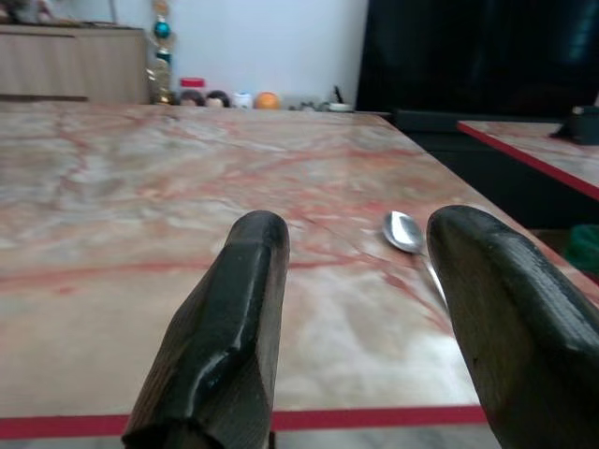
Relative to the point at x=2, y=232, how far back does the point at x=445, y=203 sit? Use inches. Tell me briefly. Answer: Close to 4.9 in.
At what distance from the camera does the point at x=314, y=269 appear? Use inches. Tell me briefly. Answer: Looks like 12.9 in.
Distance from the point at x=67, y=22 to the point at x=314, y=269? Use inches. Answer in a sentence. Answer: I get 45.4 in.
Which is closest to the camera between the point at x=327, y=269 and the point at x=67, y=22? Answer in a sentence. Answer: It looks like the point at x=327, y=269 is nearer.
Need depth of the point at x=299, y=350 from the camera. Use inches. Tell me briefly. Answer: Around 9.7 in.
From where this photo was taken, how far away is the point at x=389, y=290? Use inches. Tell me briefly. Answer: Roughly 12.1 in from the viewpoint.
